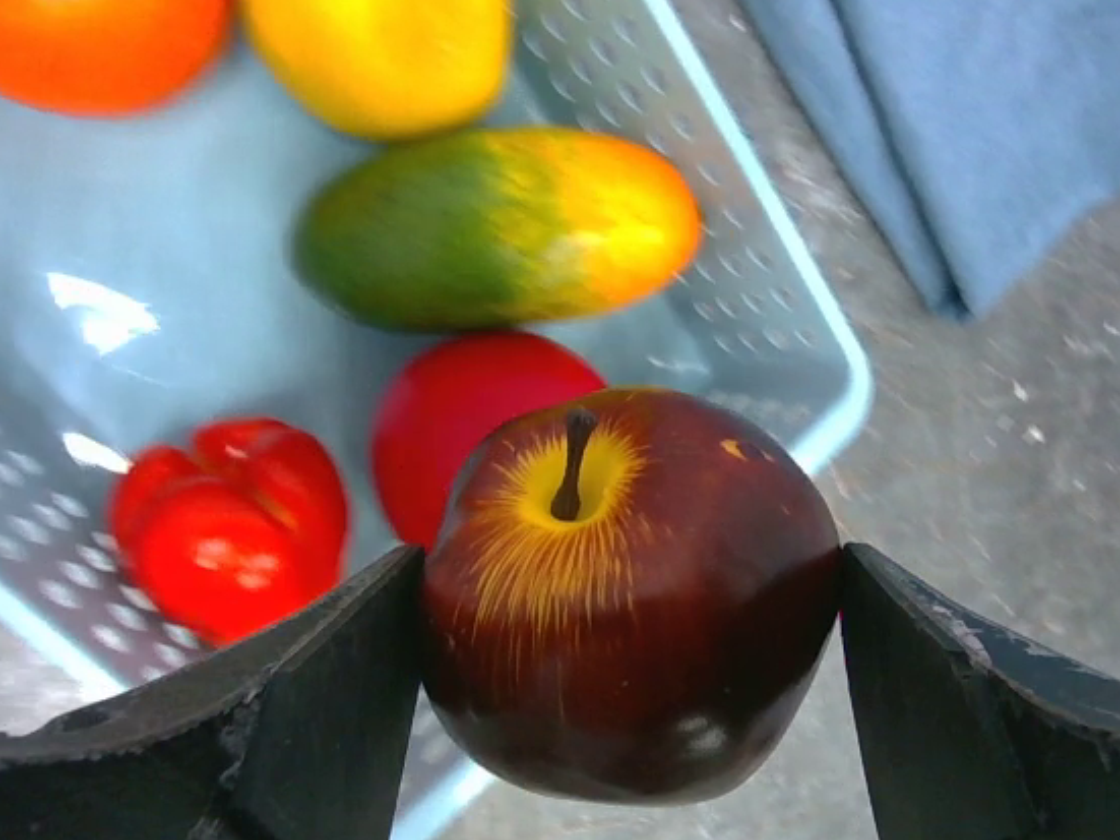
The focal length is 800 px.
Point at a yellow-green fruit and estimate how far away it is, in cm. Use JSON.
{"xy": [476, 228], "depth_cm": 20.9}
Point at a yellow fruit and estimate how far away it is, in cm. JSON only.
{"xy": [385, 51], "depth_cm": 20.6}
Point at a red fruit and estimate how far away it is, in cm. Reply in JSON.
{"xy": [476, 381], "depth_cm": 21.3}
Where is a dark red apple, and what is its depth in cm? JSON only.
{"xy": [635, 564], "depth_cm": 11.1}
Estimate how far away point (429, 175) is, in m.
0.21
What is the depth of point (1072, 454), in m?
0.41
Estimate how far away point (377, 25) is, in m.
0.20
